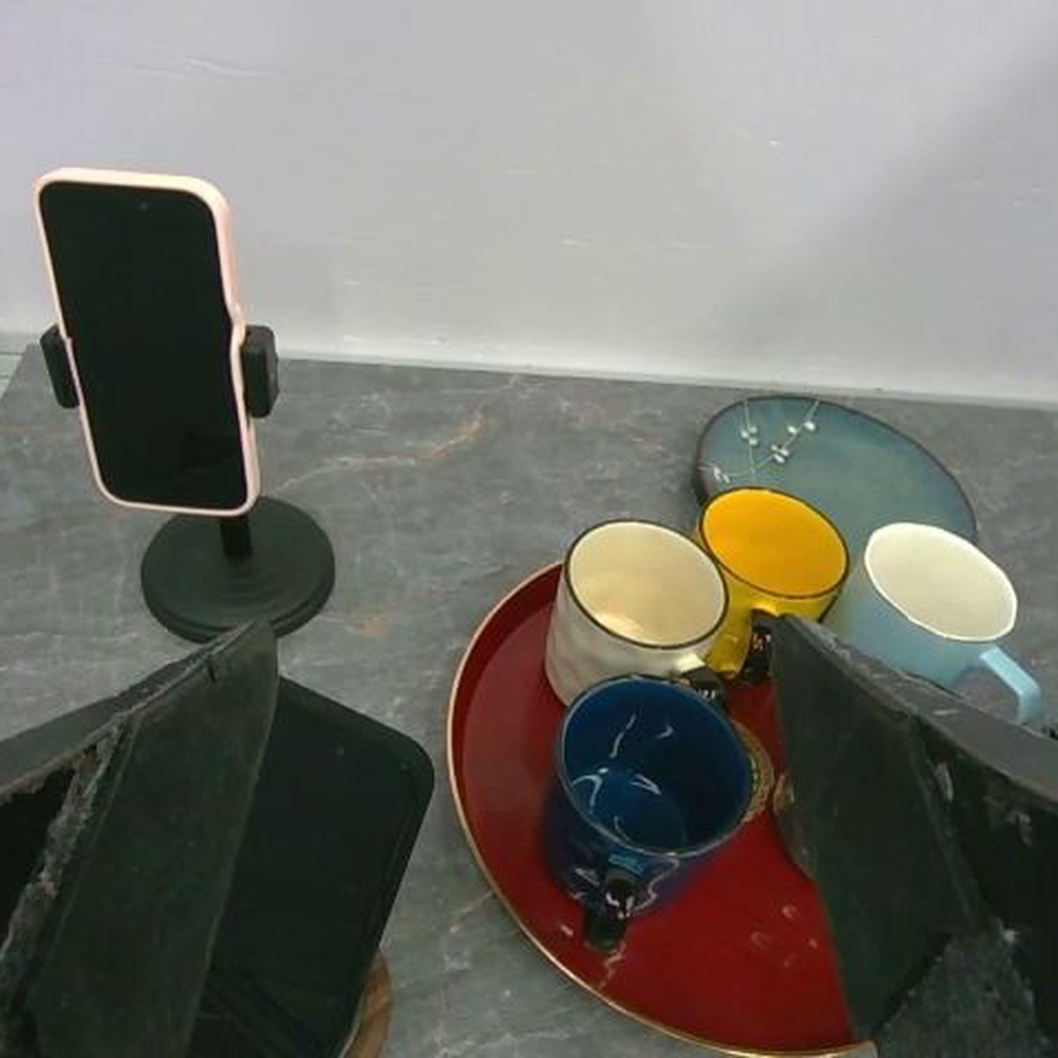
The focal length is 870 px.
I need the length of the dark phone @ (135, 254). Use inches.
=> From one end to the other, the dark phone @ (135, 254) is roughly 5.7in.
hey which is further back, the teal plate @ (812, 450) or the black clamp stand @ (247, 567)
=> Of the teal plate @ (812, 450) and the black clamp stand @ (247, 567), the more remote from the camera is the teal plate.
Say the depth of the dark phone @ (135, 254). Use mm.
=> In this image, the depth of the dark phone @ (135, 254) is roughly 341mm.
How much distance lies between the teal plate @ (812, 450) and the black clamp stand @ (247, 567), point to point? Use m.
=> The direct distance between the teal plate @ (812, 450) and the black clamp stand @ (247, 567) works out to 0.439m.
